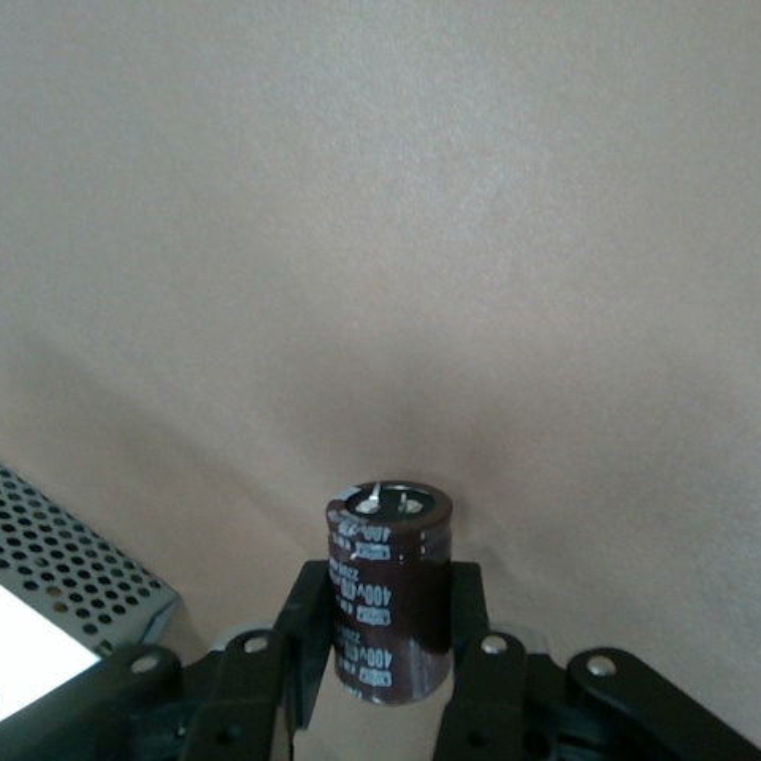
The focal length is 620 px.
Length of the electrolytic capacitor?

5.2 centimeters

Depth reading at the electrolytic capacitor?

13.7 centimeters

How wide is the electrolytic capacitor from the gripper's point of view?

2.8 centimeters

